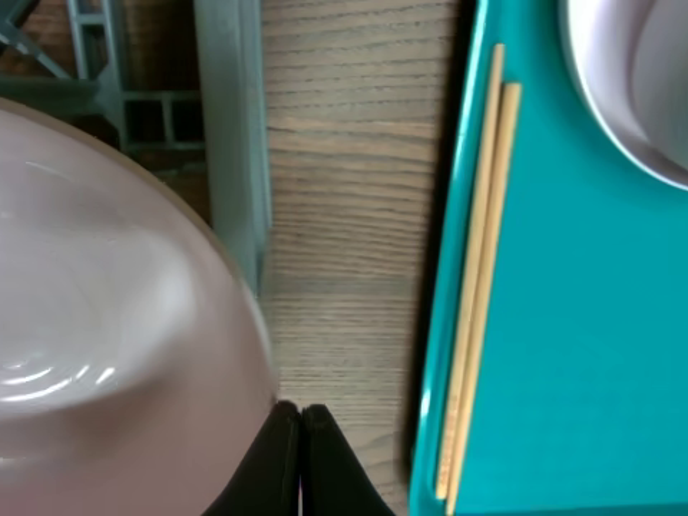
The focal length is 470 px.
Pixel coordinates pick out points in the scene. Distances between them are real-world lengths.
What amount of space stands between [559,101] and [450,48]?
0.055m

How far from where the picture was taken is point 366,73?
0.197 meters

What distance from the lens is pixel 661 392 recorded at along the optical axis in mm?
283

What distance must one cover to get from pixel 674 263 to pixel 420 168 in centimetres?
14.6

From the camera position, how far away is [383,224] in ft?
0.725

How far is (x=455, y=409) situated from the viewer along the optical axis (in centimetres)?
25.3

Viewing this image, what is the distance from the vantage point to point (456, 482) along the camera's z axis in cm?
27.3

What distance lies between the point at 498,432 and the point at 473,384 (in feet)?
0.138

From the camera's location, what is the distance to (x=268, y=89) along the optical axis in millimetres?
192

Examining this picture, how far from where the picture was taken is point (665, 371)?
27.8 cm

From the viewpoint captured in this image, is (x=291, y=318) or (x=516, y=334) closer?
(x=291, y=318)

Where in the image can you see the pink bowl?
[27, 287]

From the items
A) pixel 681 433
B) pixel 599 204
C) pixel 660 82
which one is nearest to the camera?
pixel 660 82

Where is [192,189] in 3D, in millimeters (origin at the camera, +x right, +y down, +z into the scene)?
(-65, -29, 195)

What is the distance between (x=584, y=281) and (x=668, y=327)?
6.3 cm

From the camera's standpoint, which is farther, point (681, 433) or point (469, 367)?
point (681, 433)

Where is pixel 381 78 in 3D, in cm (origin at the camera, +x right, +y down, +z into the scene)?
(1.6, -7.6, 19.9)

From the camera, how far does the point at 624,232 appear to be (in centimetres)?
24.2
